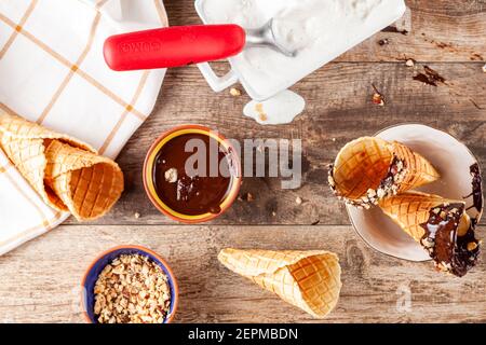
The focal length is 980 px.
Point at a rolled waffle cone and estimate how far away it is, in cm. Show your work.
Location: (291, 275)
Edges: (219, 253), (339, 290)
Span in the image = sqrt((339 - 219)**2 + (290 - 253)**2) = 126 px
True span ~ 12.9 cm
Depth = focal length * true span / span in the image = 980 * 12.9 / 126 = 100.3 cm
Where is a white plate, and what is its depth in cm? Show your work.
Location: (445, 187)
Edges: (377, 249), (453, 137)
Span in the image = sqrt((453 - 377)**2 + (249 - 137)**2) = 135 px
True span ~ 13.9 cm
Depth = focal length * true span / span in the image = 980 * 13.9 / 135 = 100.9 cm
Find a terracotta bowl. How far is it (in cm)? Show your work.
Location: (152, 185)
Edges: (144, 165), (240, 182)
Span in the image = sqrt((240 - 144)**2 + (182 - 165)**2) = 97 px
True span ~ 10.3 cm
Depth = focal length * true span / span in the image = 980 * 10.3 / 97 = 104.1 cm
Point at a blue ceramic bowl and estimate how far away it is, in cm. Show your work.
Location: (108, 260)
Edges: (81, 283), (173, 274)
Span in the image = sqrt((173 - 81)**2 + (283 - 274)**2) = 92 px
True span ~ 9.7 cm
Depth = focal length * true span / span in the image = 980 * 9.7 / 92 = 103.3 cm
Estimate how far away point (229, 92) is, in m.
1.060
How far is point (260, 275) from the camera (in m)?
1.008
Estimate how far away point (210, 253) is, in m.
1.063
